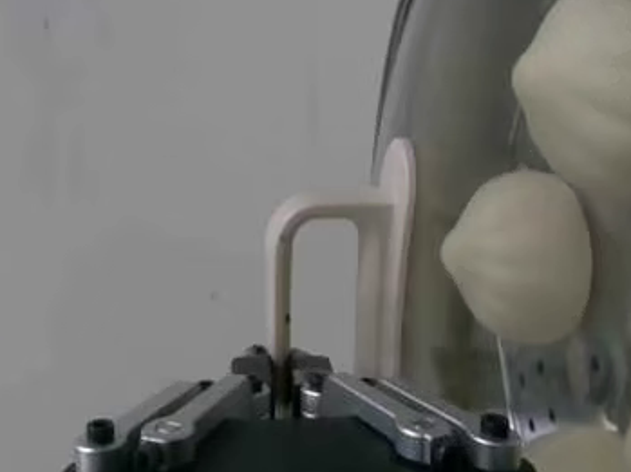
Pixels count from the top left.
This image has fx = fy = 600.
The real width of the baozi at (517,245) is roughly 2.2 in.
